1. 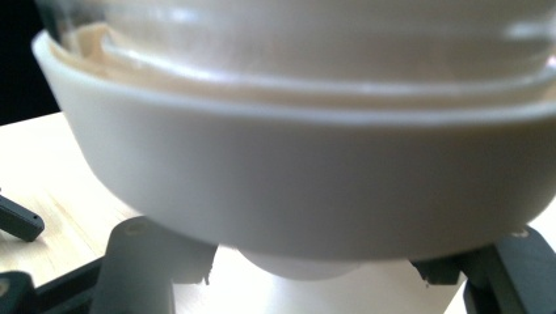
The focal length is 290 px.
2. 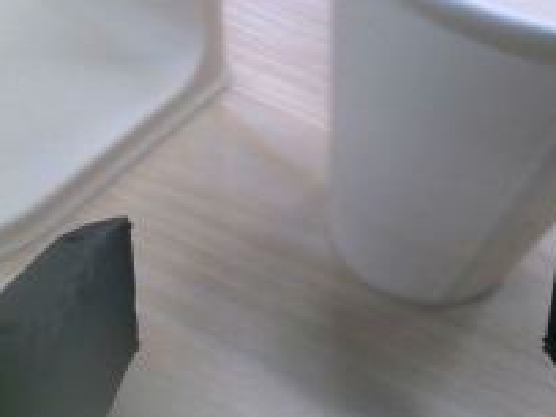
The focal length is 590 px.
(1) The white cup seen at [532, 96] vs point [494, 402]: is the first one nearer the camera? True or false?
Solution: true
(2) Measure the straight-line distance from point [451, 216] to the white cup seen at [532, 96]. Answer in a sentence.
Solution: The distance separating point [451, 216] and the white cup seen at [532, 96] is roughly 1.4 in.
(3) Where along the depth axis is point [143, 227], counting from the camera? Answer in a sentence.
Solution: The depth at point [143, 227] is 6.3 in.
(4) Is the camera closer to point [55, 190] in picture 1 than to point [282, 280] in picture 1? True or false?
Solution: false
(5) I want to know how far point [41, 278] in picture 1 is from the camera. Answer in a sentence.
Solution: From the lens, point [41, 278] in picture 1 is about 8.5 in away.
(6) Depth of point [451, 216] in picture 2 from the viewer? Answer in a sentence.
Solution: The distance between the camera and point [451, 216] in picture 2 comes out to 4.6 in.
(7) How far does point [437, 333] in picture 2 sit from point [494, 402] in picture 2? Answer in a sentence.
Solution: As the crow flies, point [494, 402] in picture 2 to point [437, 333] in picture 2 is 0.8 in.
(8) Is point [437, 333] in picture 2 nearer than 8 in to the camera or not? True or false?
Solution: true
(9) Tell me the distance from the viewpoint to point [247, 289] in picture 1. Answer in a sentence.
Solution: In camera coordinates, point [247, 289] in picture 1 has a depth of 8.0 in.
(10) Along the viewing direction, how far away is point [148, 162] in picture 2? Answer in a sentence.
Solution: Seen from the camera, point [148, 162] in picture 2 lies at a depth of 6.9 in.
